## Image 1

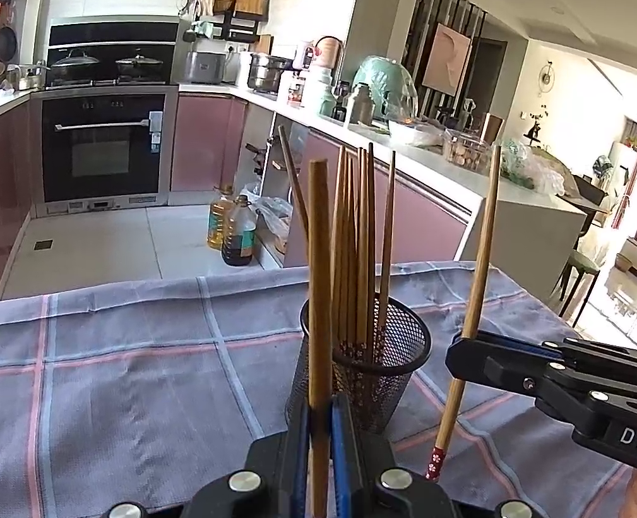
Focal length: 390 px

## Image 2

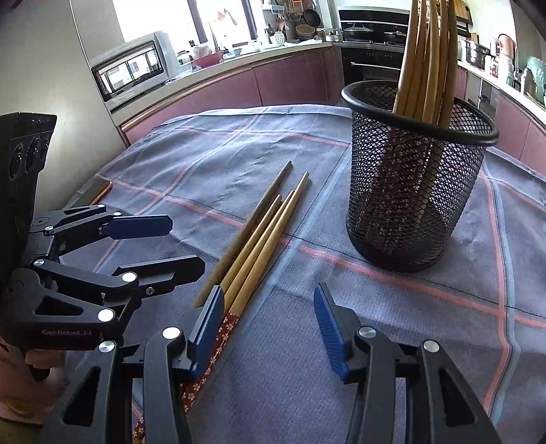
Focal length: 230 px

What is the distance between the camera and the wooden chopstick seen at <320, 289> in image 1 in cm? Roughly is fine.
11 cm
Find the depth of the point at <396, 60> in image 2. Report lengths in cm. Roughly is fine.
144 cm
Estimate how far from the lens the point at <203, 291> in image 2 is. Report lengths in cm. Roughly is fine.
14 cm
